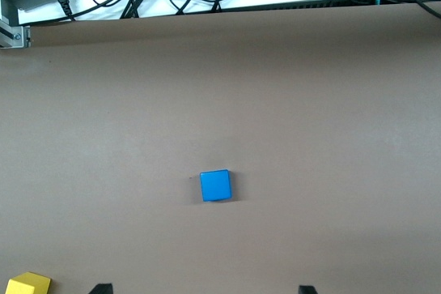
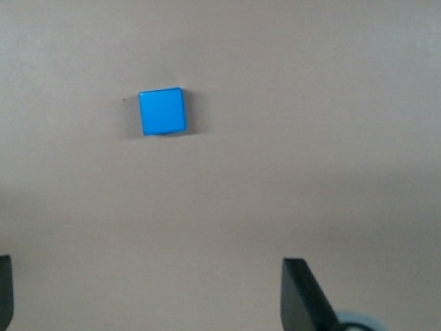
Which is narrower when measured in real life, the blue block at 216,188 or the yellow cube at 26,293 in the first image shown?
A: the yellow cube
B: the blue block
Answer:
B
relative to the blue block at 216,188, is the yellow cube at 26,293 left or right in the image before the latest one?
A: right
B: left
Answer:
B
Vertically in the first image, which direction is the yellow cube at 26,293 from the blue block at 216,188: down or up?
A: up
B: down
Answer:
B
